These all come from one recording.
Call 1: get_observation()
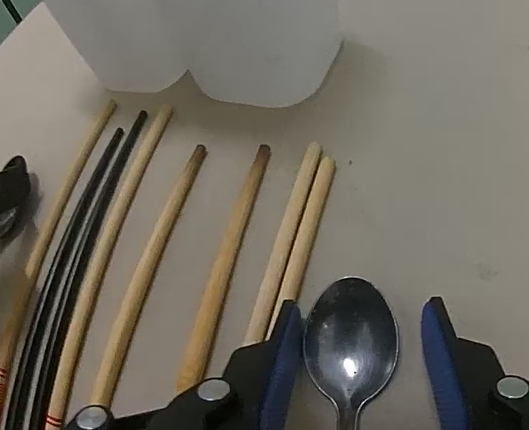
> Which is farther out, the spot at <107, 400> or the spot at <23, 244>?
The spot at <23, 244>
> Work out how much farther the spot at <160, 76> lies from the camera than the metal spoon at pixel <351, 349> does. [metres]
0.088 meters
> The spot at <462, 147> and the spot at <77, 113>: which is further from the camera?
The spot at <77, 113>
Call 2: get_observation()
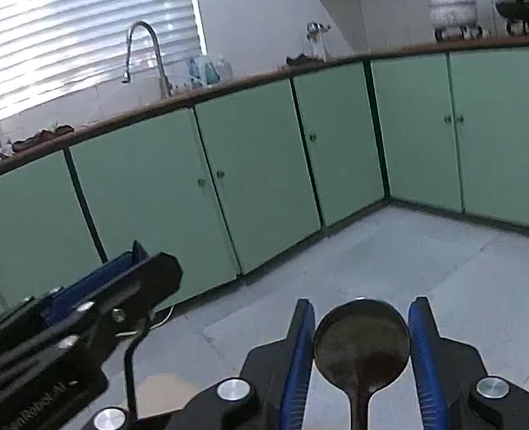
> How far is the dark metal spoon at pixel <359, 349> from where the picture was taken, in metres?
0.109 meters
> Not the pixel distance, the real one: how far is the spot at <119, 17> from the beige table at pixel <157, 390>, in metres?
1.790 meters
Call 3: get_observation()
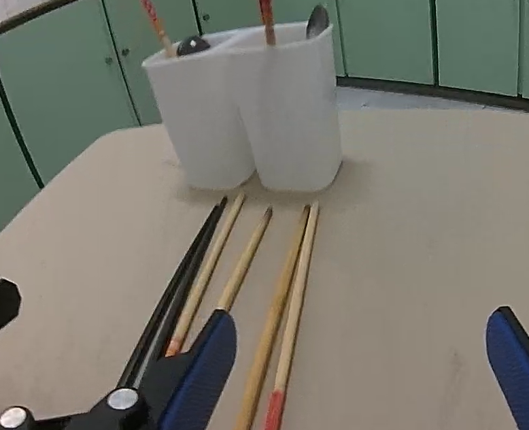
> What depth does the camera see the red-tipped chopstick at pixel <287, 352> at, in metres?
0.204 meters
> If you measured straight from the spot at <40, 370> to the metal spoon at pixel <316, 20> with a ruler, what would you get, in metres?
0.312 meters
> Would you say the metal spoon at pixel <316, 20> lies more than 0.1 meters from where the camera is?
Yes
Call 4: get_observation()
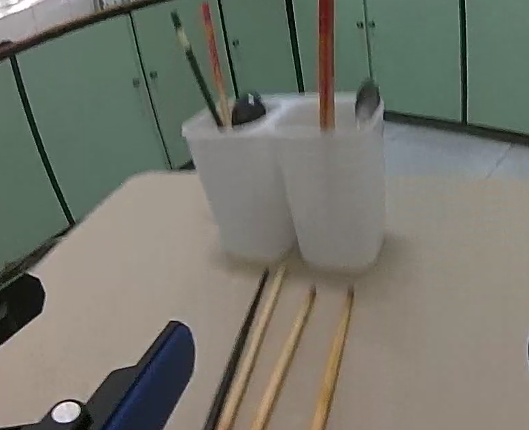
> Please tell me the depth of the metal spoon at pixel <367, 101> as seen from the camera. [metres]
0.285 meters
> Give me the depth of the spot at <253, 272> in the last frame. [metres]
0.343 meters
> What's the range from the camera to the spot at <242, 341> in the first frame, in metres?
0.129 meters
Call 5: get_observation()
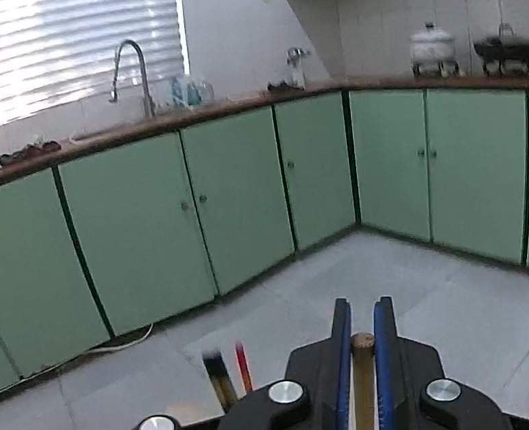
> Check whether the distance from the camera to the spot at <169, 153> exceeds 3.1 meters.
No
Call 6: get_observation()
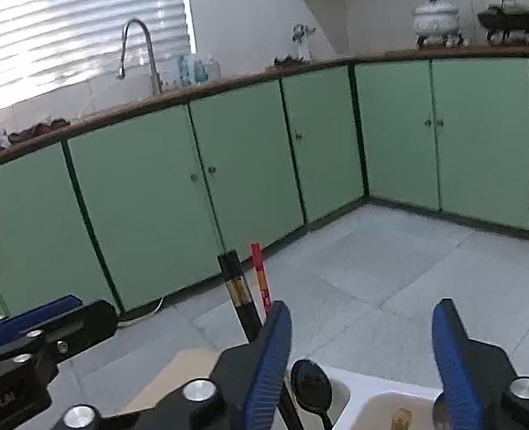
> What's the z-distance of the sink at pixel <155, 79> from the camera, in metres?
1.814 meters
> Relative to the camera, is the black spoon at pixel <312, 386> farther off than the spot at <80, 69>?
No
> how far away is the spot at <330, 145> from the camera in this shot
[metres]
1.943 meters
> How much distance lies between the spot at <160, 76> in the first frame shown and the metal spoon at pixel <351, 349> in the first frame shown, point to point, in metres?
0.158 meters
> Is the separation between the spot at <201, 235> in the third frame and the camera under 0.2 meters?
No
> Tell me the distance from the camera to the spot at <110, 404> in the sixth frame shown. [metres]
1.142 meters
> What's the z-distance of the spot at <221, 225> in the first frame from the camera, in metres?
0.154 meters
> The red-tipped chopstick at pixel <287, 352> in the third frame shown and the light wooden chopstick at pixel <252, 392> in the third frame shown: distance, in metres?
0.029 meters
